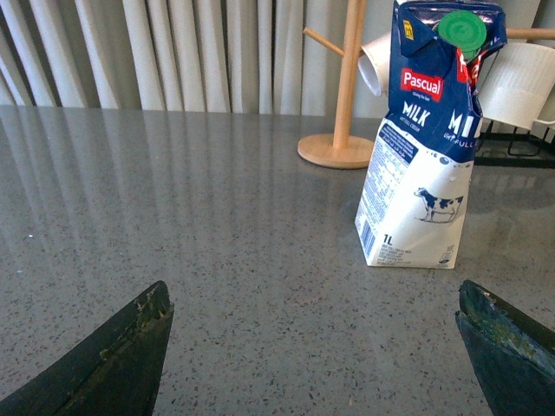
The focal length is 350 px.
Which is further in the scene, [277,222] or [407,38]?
[277,222]

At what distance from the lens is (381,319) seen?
0.796ft

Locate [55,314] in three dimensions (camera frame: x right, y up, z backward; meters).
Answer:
(-0.152, -0.069, -0.234)

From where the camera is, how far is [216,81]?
2.297 feet

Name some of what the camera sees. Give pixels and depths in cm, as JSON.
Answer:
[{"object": "milk", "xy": [425, 147], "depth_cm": 23.8}]

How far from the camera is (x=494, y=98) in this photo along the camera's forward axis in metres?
0.461

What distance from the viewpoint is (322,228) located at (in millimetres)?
347

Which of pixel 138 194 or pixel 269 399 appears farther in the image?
pixel 138 194

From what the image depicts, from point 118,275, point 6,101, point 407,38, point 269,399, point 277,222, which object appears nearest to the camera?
point 269,399

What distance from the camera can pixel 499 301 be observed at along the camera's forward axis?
3.42 inches

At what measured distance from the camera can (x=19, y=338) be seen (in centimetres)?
21.5

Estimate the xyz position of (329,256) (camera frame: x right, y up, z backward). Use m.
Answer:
(0.046, -0.038, -0.307)

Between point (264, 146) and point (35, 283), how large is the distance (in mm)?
386

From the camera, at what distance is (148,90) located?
72.1 centimetres

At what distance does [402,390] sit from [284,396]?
0.221ft

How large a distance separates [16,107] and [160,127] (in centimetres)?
35.6

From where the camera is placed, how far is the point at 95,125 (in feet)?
2.080

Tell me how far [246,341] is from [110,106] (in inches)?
27.57
